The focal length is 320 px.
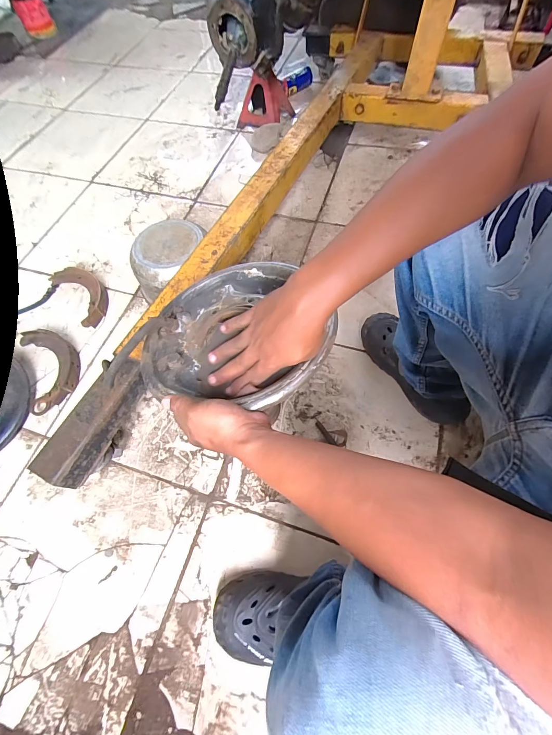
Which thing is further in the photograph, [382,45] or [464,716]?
[382,45]

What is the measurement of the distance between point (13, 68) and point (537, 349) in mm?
2181

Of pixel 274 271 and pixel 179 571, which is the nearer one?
pixel 274 271

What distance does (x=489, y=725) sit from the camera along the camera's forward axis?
5.45 inches

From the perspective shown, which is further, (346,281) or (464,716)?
(346,281)

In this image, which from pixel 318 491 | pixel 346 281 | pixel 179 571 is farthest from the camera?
pixel 179 571

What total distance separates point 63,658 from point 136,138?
1.444 metres

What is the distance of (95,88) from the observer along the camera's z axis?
127.1cm

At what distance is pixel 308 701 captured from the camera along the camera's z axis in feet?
0.522

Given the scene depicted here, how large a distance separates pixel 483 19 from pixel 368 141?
41.79 inches

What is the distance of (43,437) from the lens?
0.694 m

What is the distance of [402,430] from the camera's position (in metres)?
0.661

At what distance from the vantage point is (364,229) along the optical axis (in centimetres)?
27.8

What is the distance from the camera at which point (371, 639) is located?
6.51 inches

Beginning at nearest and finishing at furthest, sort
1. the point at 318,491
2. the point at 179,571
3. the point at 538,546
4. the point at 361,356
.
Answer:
the point at 538,546 → the point at 318,491 → the point at 179,571 → the point at 361,356

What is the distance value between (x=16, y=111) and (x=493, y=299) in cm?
178.1

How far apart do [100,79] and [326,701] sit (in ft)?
6.307

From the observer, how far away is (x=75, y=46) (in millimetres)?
1415

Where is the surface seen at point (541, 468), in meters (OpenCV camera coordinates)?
(0.252, 0.095, 0.303)

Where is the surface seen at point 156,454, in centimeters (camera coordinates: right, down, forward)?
(-24.8, 18.1, 66.8)

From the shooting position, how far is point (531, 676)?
144 mm

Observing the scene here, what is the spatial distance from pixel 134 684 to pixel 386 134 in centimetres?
155.2

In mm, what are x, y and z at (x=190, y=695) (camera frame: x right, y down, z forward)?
(-133, 509, 504)
